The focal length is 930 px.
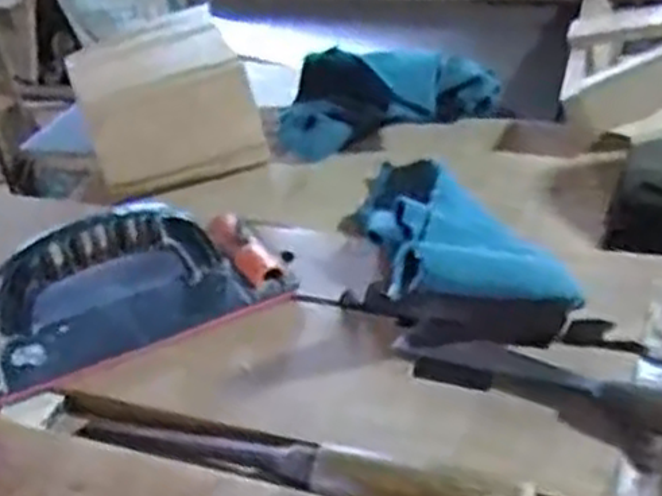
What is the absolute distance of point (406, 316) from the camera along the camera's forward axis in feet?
1.853

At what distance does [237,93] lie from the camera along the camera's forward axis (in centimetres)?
75.5

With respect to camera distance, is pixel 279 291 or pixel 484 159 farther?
pixel 484 159

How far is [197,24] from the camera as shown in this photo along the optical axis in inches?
32.36

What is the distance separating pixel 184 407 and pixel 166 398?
0.013m

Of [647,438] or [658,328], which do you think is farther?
[658,328]

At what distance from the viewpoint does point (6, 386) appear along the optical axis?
536mm

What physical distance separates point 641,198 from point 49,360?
0.500 m

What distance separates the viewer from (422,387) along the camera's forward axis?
0.516 m

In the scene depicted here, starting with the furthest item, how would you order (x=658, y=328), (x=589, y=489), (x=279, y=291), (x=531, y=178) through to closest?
1. (x=531, y=178)
2. (x=279, y=291)
3. (x=658, y=328)
4. (x=589, y=489)

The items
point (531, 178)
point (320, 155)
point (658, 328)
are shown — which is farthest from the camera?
point (320, 155)

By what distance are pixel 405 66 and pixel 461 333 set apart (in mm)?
303

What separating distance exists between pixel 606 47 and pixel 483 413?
0.488 metres

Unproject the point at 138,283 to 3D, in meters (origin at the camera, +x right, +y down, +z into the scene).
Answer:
(-0.122, 0.023, 0.583)

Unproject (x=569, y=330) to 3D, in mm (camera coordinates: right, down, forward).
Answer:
(135, 47, 529)

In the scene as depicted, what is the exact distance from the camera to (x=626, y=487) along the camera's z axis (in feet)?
1.462

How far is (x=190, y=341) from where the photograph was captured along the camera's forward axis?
559 millimetres

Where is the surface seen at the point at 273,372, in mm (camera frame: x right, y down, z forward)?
(-34, 72, 535)

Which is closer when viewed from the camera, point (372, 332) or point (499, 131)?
point (372, 332)

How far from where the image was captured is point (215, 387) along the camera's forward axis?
525 mm

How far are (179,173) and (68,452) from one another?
325 millimetres

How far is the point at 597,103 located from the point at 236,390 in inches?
15.02

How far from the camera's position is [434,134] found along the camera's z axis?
2.607 feet
